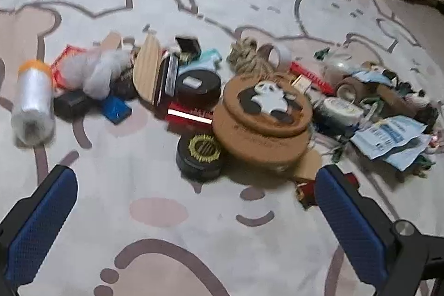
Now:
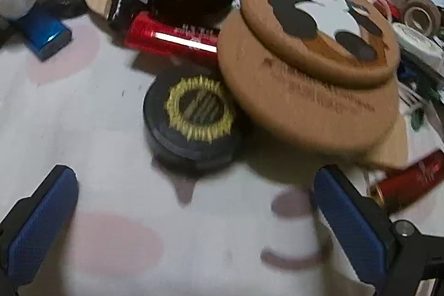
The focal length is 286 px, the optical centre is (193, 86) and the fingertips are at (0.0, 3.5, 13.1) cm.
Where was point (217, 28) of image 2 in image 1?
[211, 111]
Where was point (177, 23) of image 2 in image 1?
[191, 108]
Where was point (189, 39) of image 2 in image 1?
[198, 116]
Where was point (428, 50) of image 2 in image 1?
[348, 113]
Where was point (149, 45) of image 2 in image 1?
[176, 119]
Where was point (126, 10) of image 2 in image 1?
[163, 101]
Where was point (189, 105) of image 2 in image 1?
[199, 147]
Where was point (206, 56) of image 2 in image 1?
[206, 125]
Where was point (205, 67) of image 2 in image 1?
[206, 130]
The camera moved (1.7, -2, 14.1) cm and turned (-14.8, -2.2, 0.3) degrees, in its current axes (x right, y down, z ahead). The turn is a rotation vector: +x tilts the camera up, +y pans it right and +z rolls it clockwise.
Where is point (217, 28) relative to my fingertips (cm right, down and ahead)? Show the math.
Match in image 1: (211, 111)
Lens distortion: small
Without the rotation = (211, 111) rotated by (14.8, 2.2, -0.3) degrees = (222, 36)
Parallax in y = 36 - 28 = 8 px, too small to triangulate
Estimated depth: about 14.4 cm
Right of the camera = (x - centre x) * depth / focal length = (217 - 193) * 14.4 / 286 = 1.2 cm
Down from the camera = (y - centre y) * depth / focal length = (28 - 86) * 14.4 / 286 = -2.9 cm
From the fingertips = (right, down, depth) - fingertips = (1.2, -2.9, 14.4) - (0.0, 3.5, 13.1) = (1.2, -6.4, 1.3) cm
Would the fingertips close on that exact spot? no
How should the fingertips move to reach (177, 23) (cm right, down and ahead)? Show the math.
Match in image 1: (191, 108)
Lens distortion: small
Without the rotation = (191, 108) rotated by (14.8, 2.2, -0.3) degrees = (202, 33)
Parallax in x = 202 - 177 = 25 px
Pixels from centre = 202 - 193 = 9 px
Depth = (focal length * move right - pixels from centre * move ahead) / parallax = (286 * 1.7 - 9 * 14.1) / 25 = (486.2 - 126.9) / 25 = 359.3 / 25 = 14.4 cm
Right of the camera = (x - centre x) * depth / focal length = (177 - 193) * 14.4 / 286 = -0.8 cm
Down from the camera = (y - centre y) * depth / focal length = (23 - 86) * 14.4 / 286 = -3.2 cm
From the fingertips = (right, down, depth) - fingertips = (-0.8, -3.2, 14.4) - (0.0, 3.5, 13.1) = (-0.8, -6.7, 1.3) cm
Would the fingertips close on that exact spot? no
